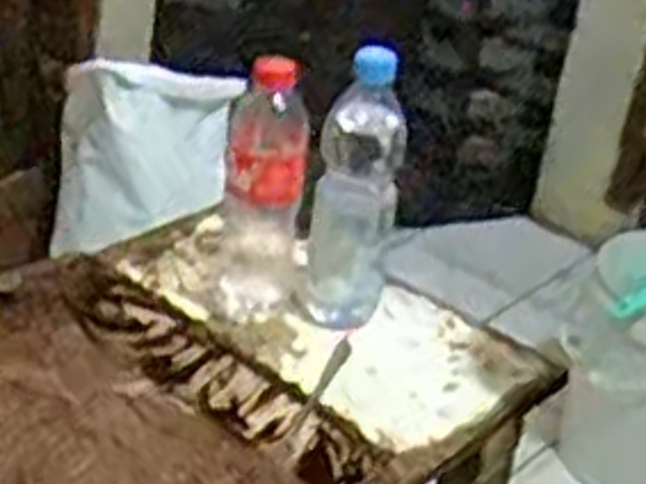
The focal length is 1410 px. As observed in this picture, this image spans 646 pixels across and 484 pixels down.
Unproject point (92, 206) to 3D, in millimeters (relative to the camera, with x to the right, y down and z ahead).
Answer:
(-458, -71, 2781)

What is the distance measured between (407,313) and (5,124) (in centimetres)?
175.9

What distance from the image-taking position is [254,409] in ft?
3.547

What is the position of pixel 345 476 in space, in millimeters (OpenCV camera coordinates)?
(17, 169, 1009)

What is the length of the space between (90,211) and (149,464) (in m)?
1.834

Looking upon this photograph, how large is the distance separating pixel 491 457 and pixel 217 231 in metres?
0.348

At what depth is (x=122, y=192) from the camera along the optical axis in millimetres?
2646

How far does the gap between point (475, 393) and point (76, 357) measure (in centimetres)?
33.3

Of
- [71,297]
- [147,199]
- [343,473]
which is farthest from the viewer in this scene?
[147,199]

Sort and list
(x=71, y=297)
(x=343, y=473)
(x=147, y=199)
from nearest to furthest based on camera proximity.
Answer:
(x=343, y=473), (x=71, y=297), (x=147, y=199)

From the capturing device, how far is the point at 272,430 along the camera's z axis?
107.1cm

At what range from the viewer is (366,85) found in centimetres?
115.3

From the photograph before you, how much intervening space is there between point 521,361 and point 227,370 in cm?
29.1

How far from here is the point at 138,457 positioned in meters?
0.990

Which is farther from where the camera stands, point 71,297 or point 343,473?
point 71,297

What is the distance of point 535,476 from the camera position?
257.5 centimetres

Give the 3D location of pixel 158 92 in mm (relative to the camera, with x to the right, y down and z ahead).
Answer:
(-302, -274, 2594)

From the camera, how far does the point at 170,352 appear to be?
1121 millimetres

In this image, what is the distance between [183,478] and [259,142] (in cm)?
34.4

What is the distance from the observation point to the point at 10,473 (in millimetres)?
962

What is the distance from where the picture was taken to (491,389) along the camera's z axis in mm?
1182
